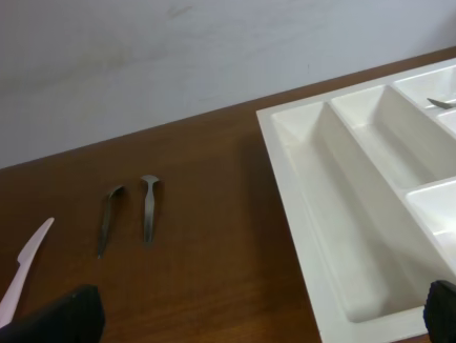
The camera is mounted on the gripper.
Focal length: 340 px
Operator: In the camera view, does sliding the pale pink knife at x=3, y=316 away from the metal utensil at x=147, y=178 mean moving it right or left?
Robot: Left
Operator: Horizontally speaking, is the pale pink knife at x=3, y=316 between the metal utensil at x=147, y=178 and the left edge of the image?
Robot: Yes
